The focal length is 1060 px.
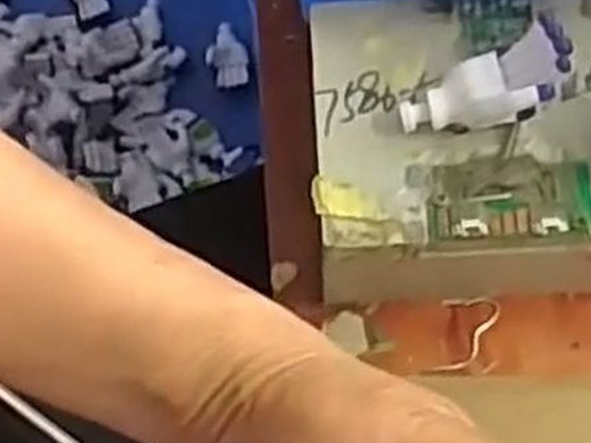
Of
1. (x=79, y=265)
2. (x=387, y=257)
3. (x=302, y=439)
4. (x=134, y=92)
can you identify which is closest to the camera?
(x=302, y=439)

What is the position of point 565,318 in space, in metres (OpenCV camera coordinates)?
(0.095, 0.034, 0.371)

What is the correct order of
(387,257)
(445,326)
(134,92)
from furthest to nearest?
(134,92) > (445,326) > (387,257)

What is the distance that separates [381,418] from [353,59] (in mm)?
141

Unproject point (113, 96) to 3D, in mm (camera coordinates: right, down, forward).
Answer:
(-127, -87, 750)

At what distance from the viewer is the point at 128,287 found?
0.969 feet

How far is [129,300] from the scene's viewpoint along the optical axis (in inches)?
11.62

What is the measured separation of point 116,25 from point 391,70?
446 millimetres

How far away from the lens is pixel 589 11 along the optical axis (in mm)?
362

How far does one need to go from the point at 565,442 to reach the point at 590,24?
142mm

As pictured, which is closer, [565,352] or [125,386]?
[125,386]

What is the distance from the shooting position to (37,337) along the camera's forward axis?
296 mm

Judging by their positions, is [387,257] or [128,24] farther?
[128,24]

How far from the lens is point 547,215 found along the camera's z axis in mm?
327

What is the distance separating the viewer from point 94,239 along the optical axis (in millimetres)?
297

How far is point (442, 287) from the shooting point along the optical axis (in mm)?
367

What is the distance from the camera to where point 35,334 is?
0.970 ft

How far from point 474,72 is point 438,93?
14 millimetres

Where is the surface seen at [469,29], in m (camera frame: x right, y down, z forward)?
(0.059, -0.065, 0.359)

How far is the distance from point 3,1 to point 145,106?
14.0 centimetres

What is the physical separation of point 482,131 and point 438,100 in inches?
0.75

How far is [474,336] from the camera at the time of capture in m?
0.368
